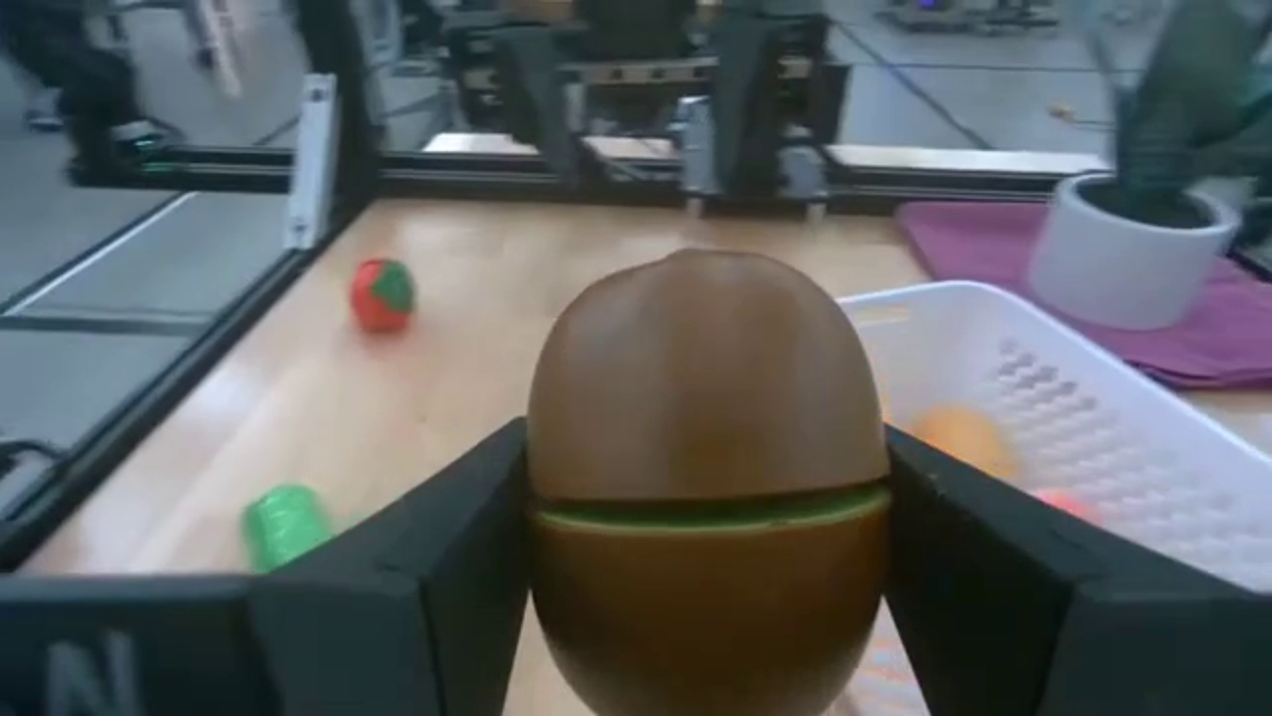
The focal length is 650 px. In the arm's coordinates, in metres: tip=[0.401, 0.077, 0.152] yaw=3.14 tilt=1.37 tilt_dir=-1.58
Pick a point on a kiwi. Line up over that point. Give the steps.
Kiwi: at (708, 478)
Where the gripper would land: (695, 464)
Offset right in the picture ≈ -0.002 m
Offset up in the picture ≈ -0.026 m
Picture right, in the arm's axes = (cos(yaw), sin(yaw)) = (cos(3.14), sin(3.14)) = (-1.000, 0.002)
Picture up, in the arm's axes = (-sin(yaw), cos(yaw)) = (-0.002, -1.000)
Move = offset right · picture right + offset up · picture up = -0.002 · (-1.000, 0.002) + (-0.026) · (-0.002, -1.000) = (0.002, 0.026) m
New position = tip + move = (0.401, 0.077) + (0.002, 0.026) = (0.403, 0.103) m
Distance to move = √(0.002² + 0.026²) = 0.026 m
Lined up before the move (within 0.02 m)? 0.026 ≥ 0.02, so no
